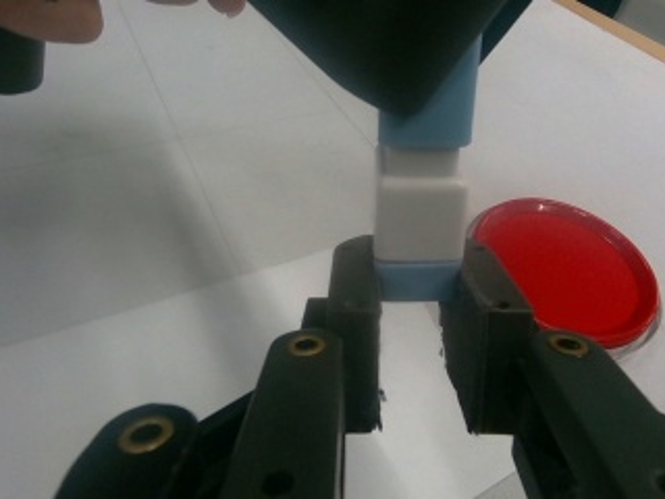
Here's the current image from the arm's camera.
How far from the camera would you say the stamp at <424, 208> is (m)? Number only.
0.069

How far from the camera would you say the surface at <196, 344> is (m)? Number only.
0.160

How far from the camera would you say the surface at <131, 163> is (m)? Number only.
0.222

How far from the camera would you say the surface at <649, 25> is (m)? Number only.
1.420

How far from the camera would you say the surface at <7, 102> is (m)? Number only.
0.248

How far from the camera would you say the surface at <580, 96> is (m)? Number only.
0.301

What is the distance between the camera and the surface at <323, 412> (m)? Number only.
0.055

